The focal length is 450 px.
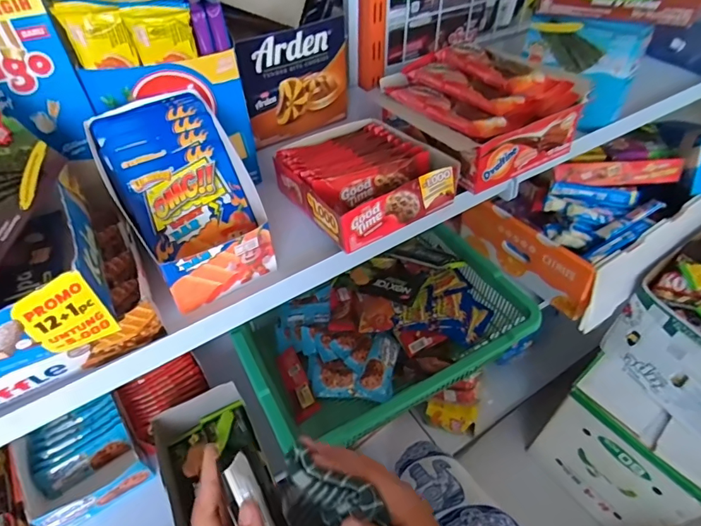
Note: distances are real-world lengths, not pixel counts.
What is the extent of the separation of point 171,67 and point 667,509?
1.11 meters

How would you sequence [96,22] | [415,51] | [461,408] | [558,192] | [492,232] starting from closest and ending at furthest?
1. [96,22]
2. [415,51]
3. [558,192]
4. [492,232]
5. [461,408]

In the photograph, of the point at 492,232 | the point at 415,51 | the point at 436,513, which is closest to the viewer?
the point at 436,513

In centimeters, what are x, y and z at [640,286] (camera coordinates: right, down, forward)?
(53.1, 4.2, 82.1)

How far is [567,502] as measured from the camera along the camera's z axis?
1.11m

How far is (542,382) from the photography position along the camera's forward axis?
107.1cm

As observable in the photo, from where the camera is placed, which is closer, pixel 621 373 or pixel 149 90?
pixel 149 90

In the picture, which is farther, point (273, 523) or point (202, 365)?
point (202, 365)

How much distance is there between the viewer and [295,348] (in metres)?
0.78

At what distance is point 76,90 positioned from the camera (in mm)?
399

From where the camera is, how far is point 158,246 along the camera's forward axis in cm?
40.1

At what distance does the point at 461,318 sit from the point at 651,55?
21.42 inches

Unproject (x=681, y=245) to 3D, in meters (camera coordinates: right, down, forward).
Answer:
(0.661, -0.035, 0.896)

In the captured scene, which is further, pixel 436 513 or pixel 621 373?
pixel 621 373

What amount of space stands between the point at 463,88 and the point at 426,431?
87.6 centimetres

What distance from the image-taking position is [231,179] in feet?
1.39

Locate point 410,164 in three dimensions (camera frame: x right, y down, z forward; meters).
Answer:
(0.059, -0.098, 0.450)

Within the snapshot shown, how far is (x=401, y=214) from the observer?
43.0cm

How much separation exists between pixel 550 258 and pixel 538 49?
0.38m

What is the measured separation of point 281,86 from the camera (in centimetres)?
52.7

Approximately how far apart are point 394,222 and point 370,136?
0.423 feet

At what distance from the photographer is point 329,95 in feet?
1.87

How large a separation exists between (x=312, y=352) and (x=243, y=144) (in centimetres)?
41.2
